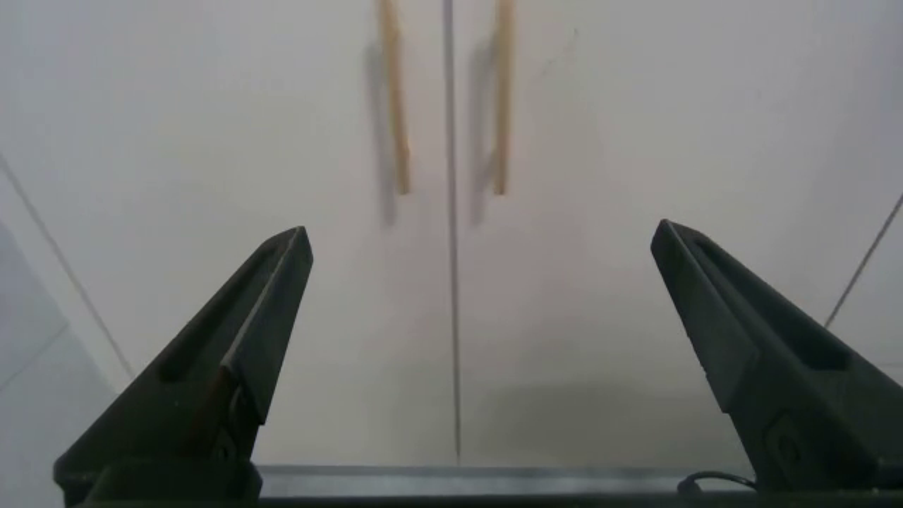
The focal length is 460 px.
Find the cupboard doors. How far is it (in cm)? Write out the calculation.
Position in the image: (254, 170)
Endpoints: (50, 232), (446, 232)
Size in the image = 446 - 50 = 396 px
Real size ~ 36.8 cm
Depth = focal length * real size / size in the image = 460 * 36.8 / 396 = 42.7 cm
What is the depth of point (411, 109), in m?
0.363
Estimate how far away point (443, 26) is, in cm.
32.6
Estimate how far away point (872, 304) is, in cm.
48.7
